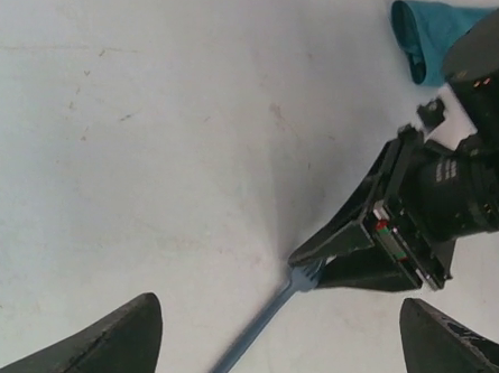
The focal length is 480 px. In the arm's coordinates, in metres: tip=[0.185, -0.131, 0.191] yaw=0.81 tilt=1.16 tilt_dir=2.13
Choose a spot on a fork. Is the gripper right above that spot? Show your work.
Fork: at (303, 274)
Spot straight below the gripper: (137, 333)
Gap right in the picture ~ 0.119 m
Gap up in the picture ~ 0.046 m
Picture right, in the arm's axes = (cos(yaw), sin(yaw)) = (cos(0.81), sin(0.81)) = (0.689, 0.724)
Picture up, in the arm's axes = (-sin(yaw), cos(yaw)) = (-0.724, 0.689)
Move = gap right * picture right + gap up * picture up = 0.119 * (0.689, 0.724) + 0.046 * (-0.724, 0.689) = (0.049, 0.118) m
Target = tip + move = (0.185, -0.131) + (0.049, 0.118) = (0.234, -0.013) m
Length of the move = sqrt(0.049**2 + 0.118**2) = 0.128 m
Lined up (within 0.02 m)? 0.128 >= 0.02, so no
